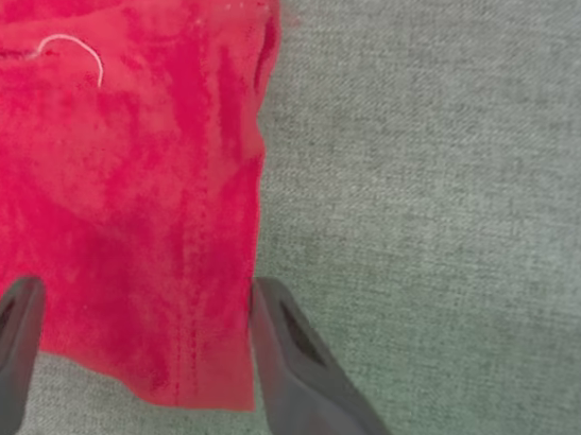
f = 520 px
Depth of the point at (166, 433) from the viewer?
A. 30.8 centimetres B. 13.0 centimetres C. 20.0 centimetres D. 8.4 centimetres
B
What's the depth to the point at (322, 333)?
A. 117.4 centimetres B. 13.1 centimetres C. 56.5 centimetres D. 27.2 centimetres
B
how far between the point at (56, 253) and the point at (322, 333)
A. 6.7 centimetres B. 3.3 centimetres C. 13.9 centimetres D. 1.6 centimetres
A
